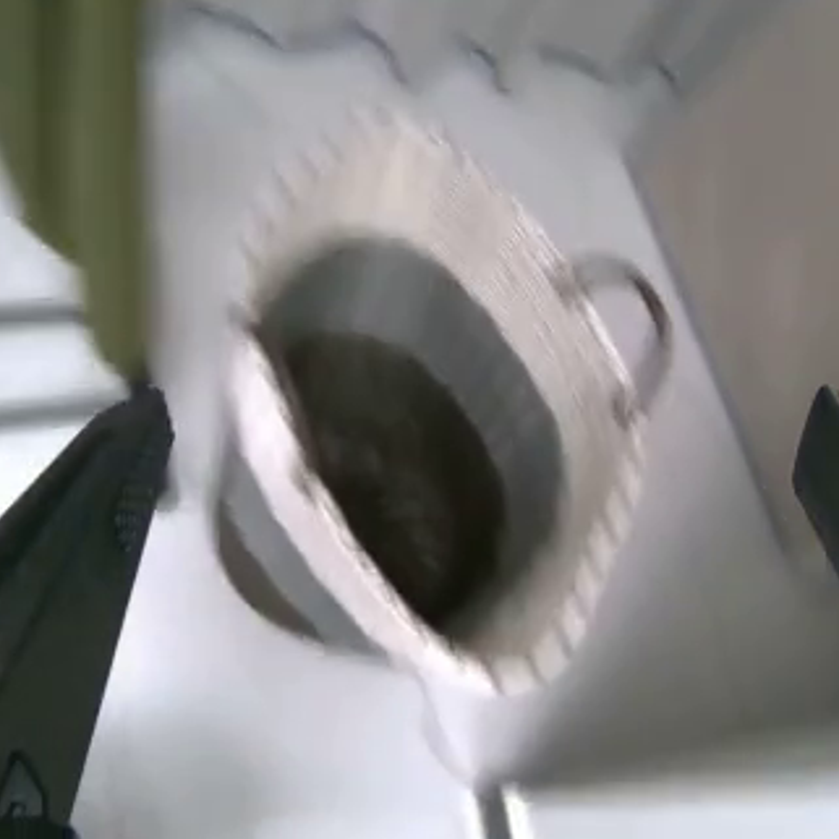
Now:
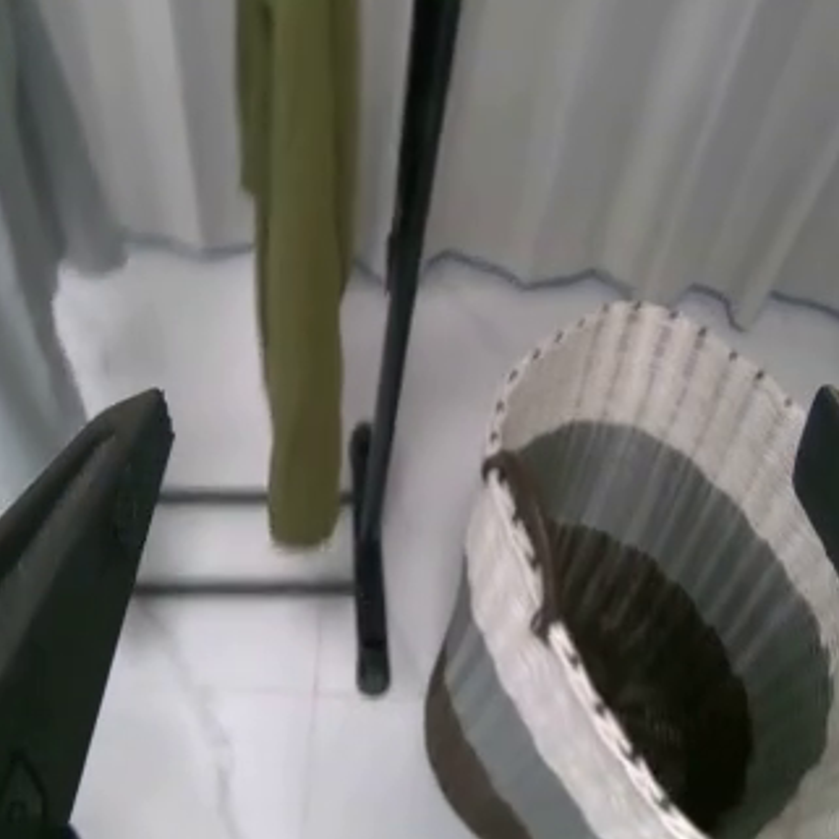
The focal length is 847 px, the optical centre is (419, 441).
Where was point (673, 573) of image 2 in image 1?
[437, 371]
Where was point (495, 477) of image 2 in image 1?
[253, 343]
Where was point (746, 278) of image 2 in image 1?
[510, 35]
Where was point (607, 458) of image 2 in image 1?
[371, 268]
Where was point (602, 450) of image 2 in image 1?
[365, 261]
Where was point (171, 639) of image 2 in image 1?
out of view
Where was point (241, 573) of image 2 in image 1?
[3, 403]
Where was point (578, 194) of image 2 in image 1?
out of view
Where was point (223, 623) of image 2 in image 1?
out of view
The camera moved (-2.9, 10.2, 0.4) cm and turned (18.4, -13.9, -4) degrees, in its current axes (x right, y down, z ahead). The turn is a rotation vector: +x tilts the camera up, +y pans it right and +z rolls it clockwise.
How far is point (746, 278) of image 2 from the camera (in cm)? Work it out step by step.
Match in image 1: (510, 35)
Lens distortion: small
Corrected for the turn = (510, 35) rotated by (-18.4, 13.9, 4) degrees = (729, 335)
Shift in y = 335 - 278 = 57 px
Pixels from centre = 335 - 441 = -106 px
Depth = (focal length × move down - pixels from centre × move ahead) / shift = (847 × 10.2 - (-106) × 0.4) / 57 = (8639.4 - (-42.4)) / 57 = 8681.8 / 57 = 152.3 cm
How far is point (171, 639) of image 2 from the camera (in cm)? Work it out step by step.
Match in image 1: out of view, so can't triangulate
Estimated depth ≈ 103.5 cm
